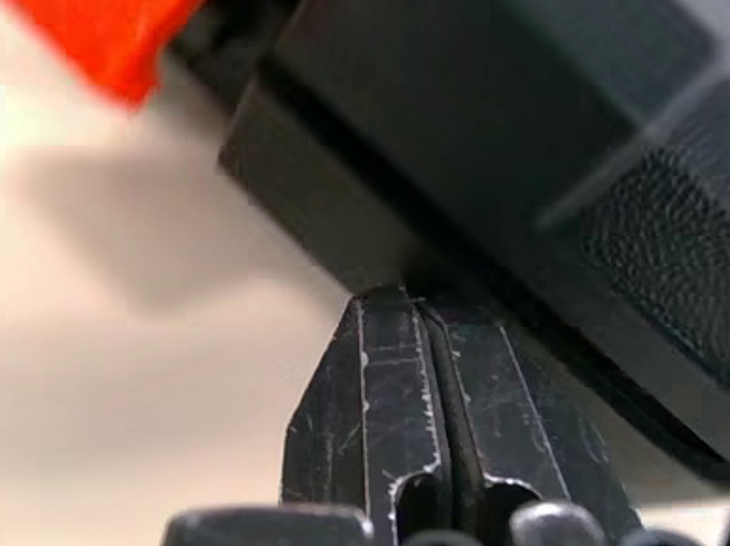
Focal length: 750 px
Input: What is the depth value of the spot at pixel (x=405, y=282)? A rough figure will do. Use a full sentence.
Output: The spot at pixel (x=405, y=282) is at a depth of 9 cm.
Input: Is the spot at pixel (x=55, y=324) more remote from the camera than the spot at pixel (x=598, y=220)? (Y/N)
Output: Y
Input: Let me know the depth of the spot at pixel (x=159, y=335). A rough figure will do. Use a full sentence.
Output: The camera sees the spot at pixel (x=159, y=335) at a depth of 11 cm.
Input: nearer the camera? the spot at pixel (x=706, y=257) or the spot at pixel (x=411, y=273)
Use a full sentence.
Output: Of the spot at pixel (x=706, y=257) and the spot at pixel (x=411, y=273), the lower depth value goes to the spot at pixel (x=706, y=257).
